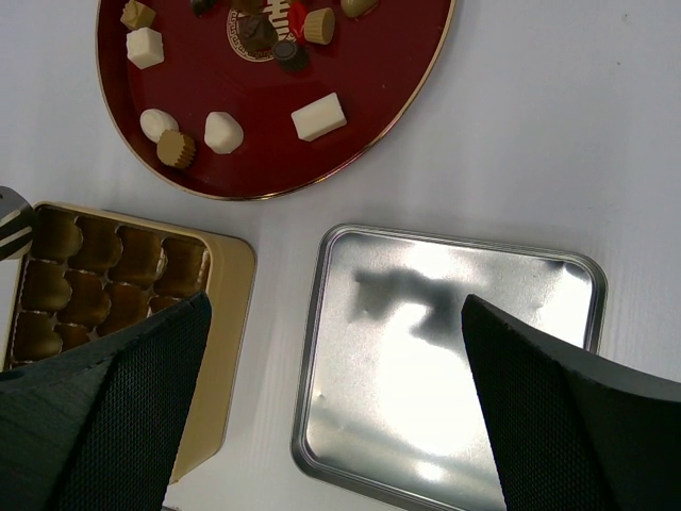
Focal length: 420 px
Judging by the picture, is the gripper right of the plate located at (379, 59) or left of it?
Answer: Left
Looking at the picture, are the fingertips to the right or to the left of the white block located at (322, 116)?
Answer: Right
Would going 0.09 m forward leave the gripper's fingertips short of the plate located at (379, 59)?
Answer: Yes
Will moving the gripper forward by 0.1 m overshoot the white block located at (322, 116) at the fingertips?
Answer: No
